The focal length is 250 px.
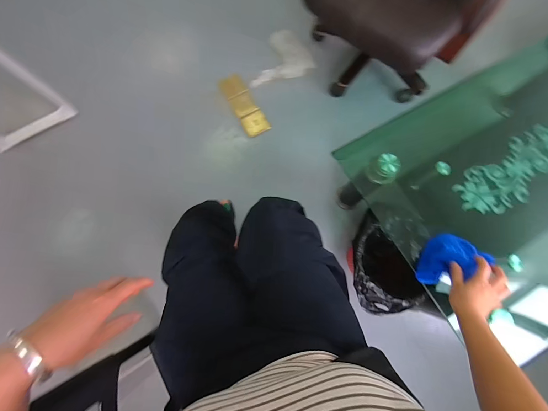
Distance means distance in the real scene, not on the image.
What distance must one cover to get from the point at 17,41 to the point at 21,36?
31 mm

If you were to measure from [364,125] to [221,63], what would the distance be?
0.737 metres

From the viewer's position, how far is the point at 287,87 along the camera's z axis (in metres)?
1.201

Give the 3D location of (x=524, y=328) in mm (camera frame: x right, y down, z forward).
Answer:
(717, 352, 718)

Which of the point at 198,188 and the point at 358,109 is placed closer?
the point at 198,188

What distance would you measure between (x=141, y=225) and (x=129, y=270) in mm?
155

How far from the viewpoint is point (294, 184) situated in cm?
128.1

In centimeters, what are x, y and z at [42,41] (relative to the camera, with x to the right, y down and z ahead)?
(-92.0, -65.4, 99.4)

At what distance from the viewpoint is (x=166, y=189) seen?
37.88 inches

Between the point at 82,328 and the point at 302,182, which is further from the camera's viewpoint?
the point at 302,182

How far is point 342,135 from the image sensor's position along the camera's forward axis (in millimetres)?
1232

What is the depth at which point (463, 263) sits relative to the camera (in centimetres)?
59.9

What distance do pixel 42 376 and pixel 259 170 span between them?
1.059m

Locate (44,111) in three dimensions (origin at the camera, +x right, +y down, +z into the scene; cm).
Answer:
(-100.2, -41.4, 109.4)

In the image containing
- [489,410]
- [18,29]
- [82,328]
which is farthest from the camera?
[18,29]

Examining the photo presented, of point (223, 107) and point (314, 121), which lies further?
point (314, 121)

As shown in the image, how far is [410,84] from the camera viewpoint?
116.1 cm

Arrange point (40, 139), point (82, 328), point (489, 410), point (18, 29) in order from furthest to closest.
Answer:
point (40, 139)
point (18, 29)
point (489, 410)
point (82, 328)

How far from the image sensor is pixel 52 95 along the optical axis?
1092 mm

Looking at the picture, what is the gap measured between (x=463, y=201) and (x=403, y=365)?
650mm

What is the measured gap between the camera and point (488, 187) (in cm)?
85.8

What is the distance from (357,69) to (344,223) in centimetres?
69.3

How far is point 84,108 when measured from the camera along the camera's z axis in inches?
44.30
